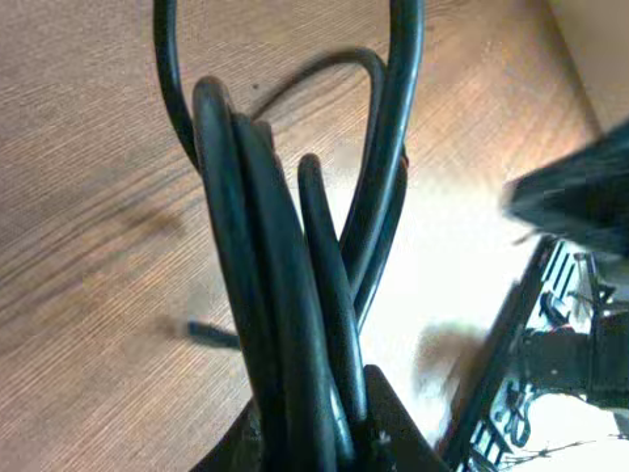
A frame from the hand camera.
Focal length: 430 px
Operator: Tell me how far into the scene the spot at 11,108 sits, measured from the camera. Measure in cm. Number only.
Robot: 23.8
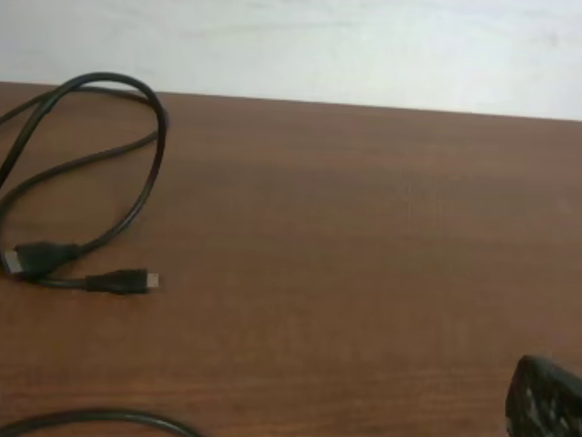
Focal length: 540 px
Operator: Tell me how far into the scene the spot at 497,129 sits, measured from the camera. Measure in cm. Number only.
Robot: 63.3
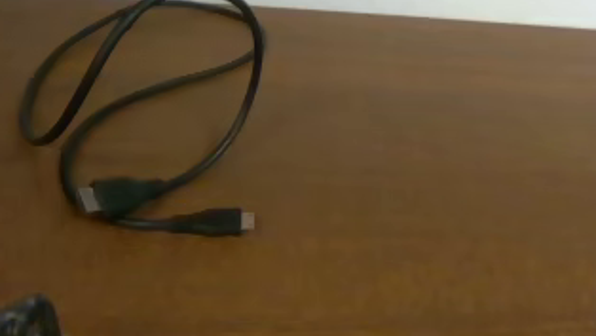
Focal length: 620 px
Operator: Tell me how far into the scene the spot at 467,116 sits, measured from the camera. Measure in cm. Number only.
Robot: 46.5
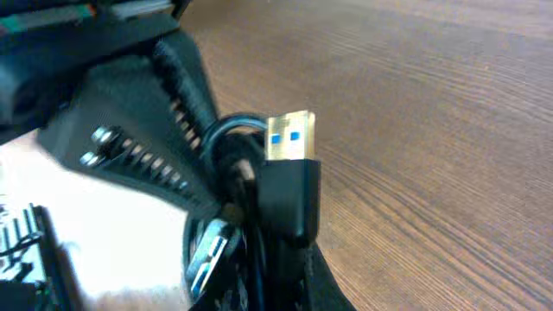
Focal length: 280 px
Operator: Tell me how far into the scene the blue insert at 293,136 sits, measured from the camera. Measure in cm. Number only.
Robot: 9.1
